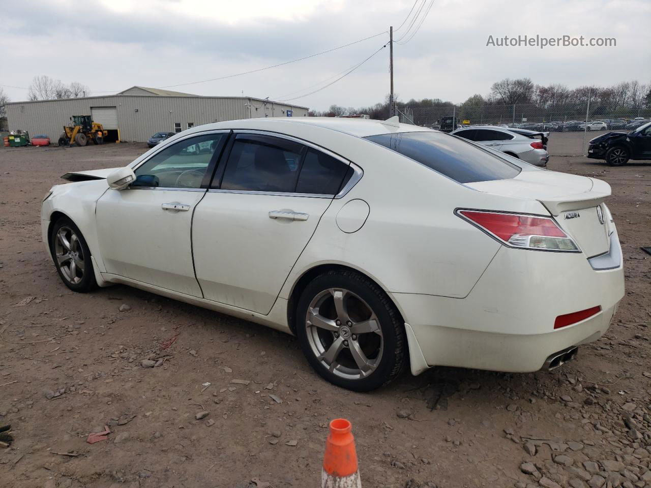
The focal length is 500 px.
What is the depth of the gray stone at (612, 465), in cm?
230.7
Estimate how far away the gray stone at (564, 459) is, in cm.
235.0
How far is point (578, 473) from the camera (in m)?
2.27
